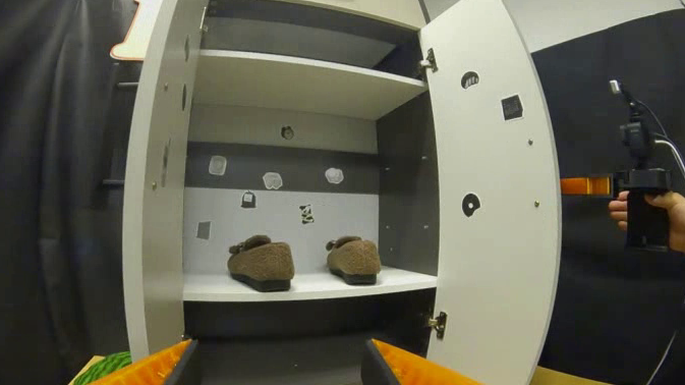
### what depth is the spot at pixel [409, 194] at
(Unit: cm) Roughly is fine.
About 71 cm.

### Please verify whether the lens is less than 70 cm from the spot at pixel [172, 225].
Yes.

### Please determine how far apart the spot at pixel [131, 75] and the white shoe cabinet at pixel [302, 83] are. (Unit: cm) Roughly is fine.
About 48 cm.

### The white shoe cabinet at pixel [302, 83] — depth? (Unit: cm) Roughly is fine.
About 62 cm.

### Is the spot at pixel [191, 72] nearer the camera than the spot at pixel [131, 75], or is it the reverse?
The spot at pixel [191, 72].

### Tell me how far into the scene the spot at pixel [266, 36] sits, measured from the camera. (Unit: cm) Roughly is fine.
About 66 cm.

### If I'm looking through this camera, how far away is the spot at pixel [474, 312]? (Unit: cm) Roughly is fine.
About 47 cm.

